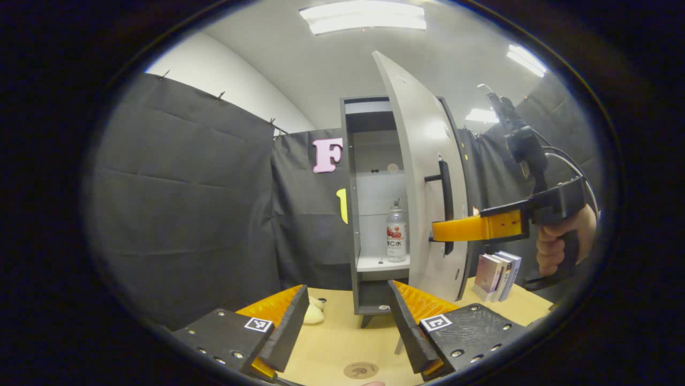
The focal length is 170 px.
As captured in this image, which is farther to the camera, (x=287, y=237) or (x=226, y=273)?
(x=287, y=237)

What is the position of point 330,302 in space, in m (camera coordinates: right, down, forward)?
(-0.060, 0.601, 0.718)

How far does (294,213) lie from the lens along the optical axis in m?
0.966

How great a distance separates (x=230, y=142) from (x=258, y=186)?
344 millimetres

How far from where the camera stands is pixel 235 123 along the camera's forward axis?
0.796 meters

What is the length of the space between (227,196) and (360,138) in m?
0.732

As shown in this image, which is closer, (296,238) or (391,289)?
(391,289)

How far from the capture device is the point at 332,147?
104.1 cm

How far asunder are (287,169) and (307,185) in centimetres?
18.7

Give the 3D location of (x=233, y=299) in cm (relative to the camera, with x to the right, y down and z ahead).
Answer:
(-56.1, 59.4, 59.3)

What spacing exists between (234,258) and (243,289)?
20.7cm

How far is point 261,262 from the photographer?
0.846 meters

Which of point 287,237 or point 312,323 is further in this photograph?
point 287,237

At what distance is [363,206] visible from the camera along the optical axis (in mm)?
701

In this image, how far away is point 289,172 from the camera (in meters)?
1.030

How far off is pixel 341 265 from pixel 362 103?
880mm

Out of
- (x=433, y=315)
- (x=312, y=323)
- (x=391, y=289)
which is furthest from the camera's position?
(x=312, y=323)

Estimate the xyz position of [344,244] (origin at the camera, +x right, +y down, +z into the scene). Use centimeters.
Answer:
(1.1, 28.7, 90.7)

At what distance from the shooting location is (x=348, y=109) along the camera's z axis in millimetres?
509

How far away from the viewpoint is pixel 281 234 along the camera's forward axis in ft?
3.101

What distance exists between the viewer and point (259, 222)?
2.969 feet

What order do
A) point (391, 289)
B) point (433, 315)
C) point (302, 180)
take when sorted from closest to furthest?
1. point (433, 315)
2. point (391, 289)
3. point (302, 180)

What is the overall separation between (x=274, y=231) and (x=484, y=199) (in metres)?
1.284
